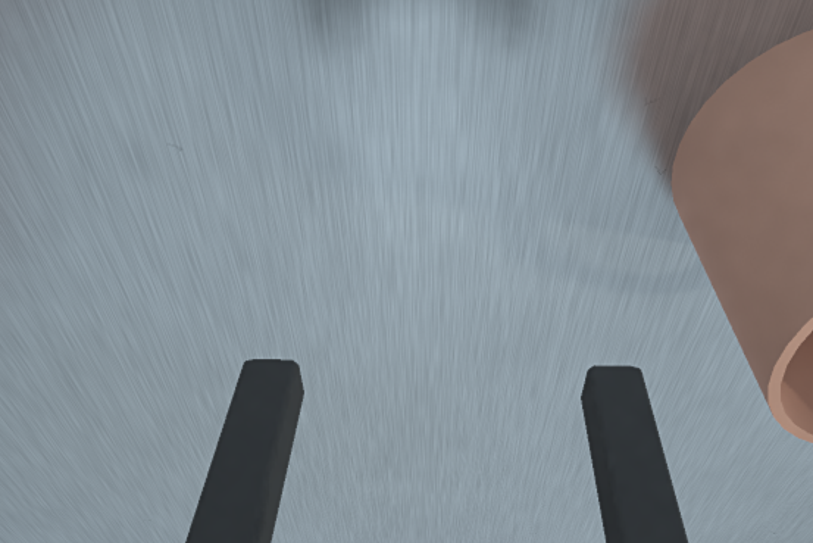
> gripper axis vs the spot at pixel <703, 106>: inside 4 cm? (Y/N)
N
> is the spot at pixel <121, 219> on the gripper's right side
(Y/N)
N
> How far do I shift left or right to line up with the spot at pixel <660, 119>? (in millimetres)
Lining my fingers up with the spot at pixel <660, 119> takes a sideways move of 65 mm right.
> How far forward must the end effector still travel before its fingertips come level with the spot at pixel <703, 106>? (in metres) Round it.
The fingertips would come level with the spot at pixel <703, 106> after a forward move of 0.09 m.
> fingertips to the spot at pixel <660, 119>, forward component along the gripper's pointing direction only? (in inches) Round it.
The gripper's remaining advance to be level with the spot at pixel <660, 119> is 3 in.
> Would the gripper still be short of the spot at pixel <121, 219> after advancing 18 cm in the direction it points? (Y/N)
N
